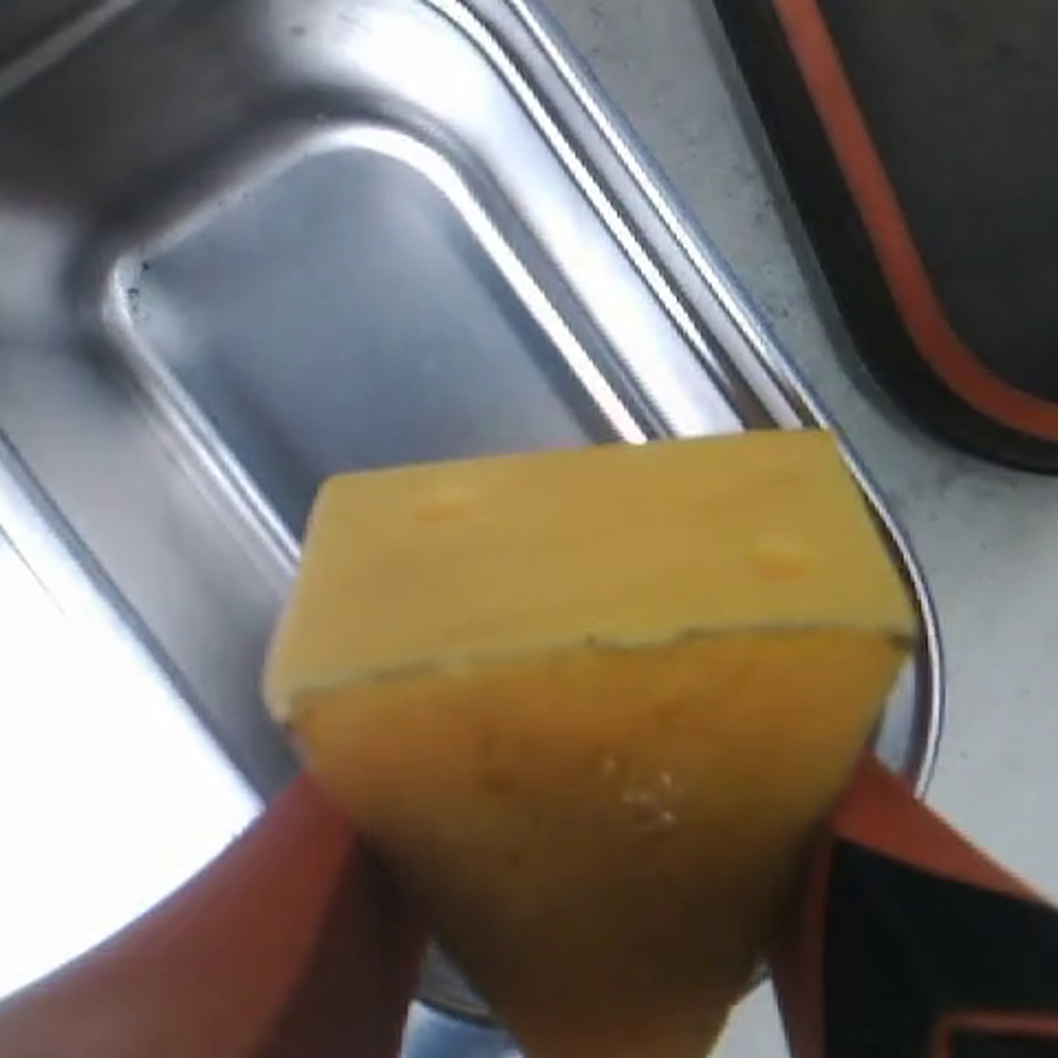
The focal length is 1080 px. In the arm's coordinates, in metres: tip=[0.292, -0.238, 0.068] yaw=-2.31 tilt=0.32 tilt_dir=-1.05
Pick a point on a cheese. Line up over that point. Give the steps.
Cheese: at (605, 640)
Going straight down, the gripper lands at: (593, 769)
Gap right in the image ≈ -0.004 m
Gap up in the image ≈ 0.022 m
Image right, in the arm's axes = (cos(yaw), sin(yaw)) = (cos(-2.31), sin(-2.31)) = (-0.674, -0.739)
Image up, in the arm's axes = (-sin(yaw), cos(yaw)) = (0.739, -0.674)
Move = gap right · image right + gap up · image up = -0.004 · (-0.674, -0.739) + 0.022 · (0.739, -0.674) = (0.019, -0.012) m
Target = tip + move = (0.292, -0.238) + (0.019, -0.012) = (0.311, -0.250) m
Length of the move = √(0.019² + (-0.012)²) = 0.022 m
Already lined up (within 0.02 m)? 0.022 ≥ 0.02, so no
